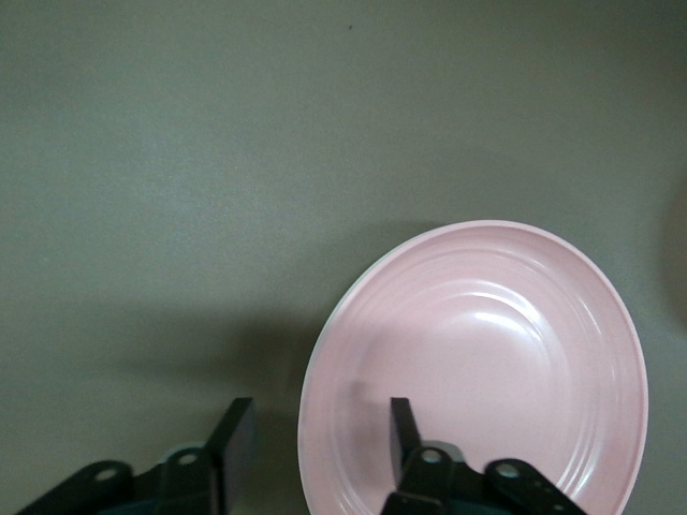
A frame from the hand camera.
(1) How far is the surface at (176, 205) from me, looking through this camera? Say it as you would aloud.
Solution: Twenty-one centimetres.
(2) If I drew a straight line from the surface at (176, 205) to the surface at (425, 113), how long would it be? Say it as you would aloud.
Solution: Fourteen centimetres.
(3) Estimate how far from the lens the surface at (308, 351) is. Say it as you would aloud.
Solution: Twenty-two centimetres.
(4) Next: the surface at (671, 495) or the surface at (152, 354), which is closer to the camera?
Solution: The surface at (152, 354).
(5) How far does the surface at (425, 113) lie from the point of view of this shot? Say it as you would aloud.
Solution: Twenty-four centimetres.
